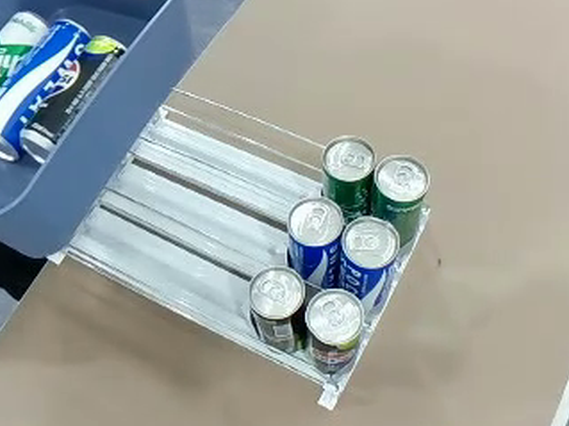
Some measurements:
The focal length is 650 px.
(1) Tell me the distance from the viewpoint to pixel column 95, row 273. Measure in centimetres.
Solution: approx. 72.1 cm
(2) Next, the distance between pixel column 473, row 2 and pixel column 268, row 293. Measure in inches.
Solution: approx. 23.3 in
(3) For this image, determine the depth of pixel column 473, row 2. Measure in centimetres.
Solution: approx. 90.2 cm
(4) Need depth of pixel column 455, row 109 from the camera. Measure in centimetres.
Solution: approx. 80.9 cm
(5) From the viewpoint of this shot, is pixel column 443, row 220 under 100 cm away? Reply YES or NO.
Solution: YES
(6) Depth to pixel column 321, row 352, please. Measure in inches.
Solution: approx. 22.9 in
